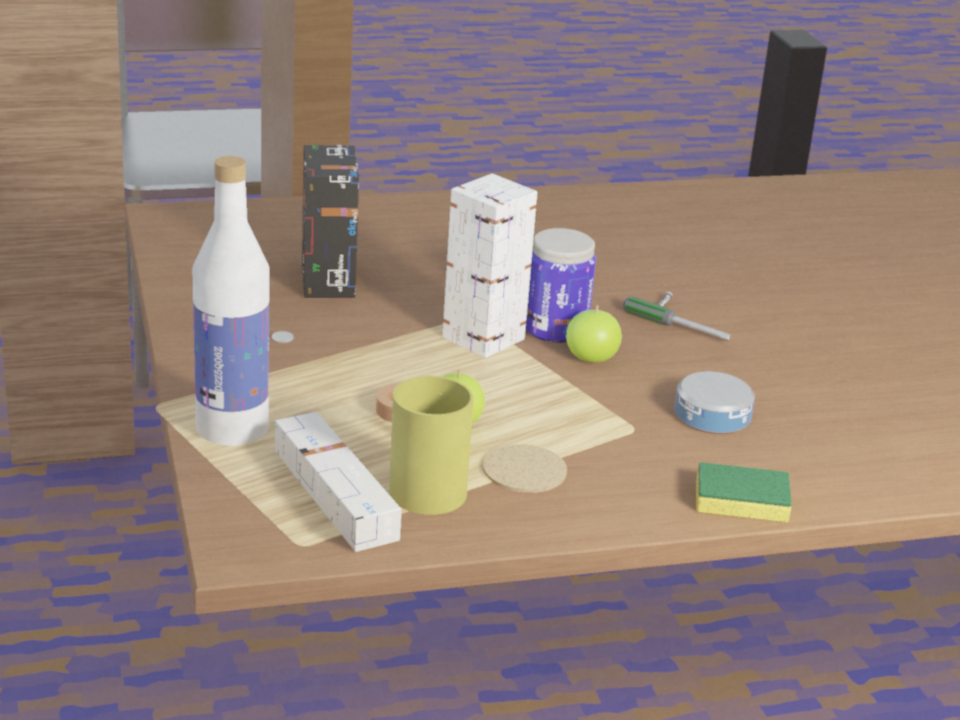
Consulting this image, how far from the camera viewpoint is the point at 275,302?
203.4 centimetres

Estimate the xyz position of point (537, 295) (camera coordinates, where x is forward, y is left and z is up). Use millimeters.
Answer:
(1965, -67, 76)

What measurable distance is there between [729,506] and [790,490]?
6.6 cm

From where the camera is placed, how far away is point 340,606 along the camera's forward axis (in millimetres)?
2920

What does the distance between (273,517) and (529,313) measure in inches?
19.11

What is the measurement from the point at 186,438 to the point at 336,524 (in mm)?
224

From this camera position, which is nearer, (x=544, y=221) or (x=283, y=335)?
(x=283, y=335)

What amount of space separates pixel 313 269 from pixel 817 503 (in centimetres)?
68.1

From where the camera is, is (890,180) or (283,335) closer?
(283,335)

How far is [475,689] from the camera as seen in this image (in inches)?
108.22

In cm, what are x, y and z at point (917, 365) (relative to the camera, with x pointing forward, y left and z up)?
(199.7, -52.1, -0.7)

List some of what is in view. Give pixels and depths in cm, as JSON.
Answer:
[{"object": "jar", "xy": [559, 282], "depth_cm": 194.4}, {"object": "mug", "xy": [430, 444], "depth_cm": 161.5}]

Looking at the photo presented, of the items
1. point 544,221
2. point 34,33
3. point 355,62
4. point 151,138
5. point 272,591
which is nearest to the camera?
point 272,591

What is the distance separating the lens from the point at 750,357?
6.523 feet

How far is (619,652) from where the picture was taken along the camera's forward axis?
2.857m

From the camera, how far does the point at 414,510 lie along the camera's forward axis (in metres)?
1.654

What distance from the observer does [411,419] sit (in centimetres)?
160.8

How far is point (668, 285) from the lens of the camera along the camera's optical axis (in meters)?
2.146
